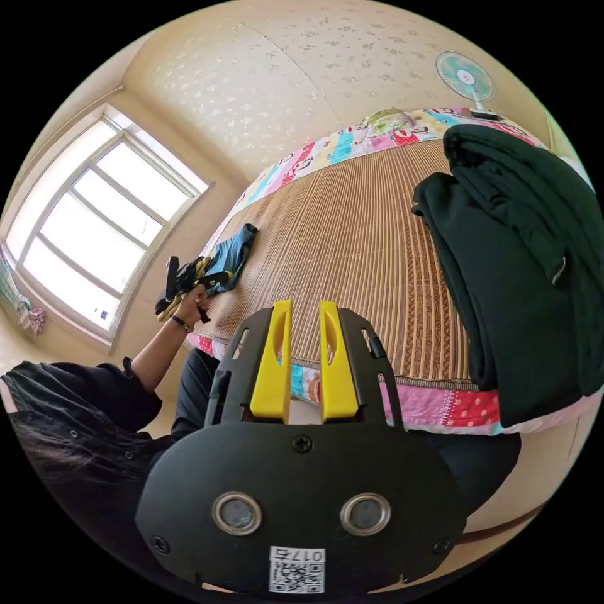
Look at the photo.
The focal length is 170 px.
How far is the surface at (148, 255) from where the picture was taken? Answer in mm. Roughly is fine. 1103 millimetres
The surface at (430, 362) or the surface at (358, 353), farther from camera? the surface at (430, 362)
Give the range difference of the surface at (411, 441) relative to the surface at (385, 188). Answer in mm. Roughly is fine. -333 millimetres
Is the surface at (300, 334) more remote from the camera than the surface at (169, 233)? no
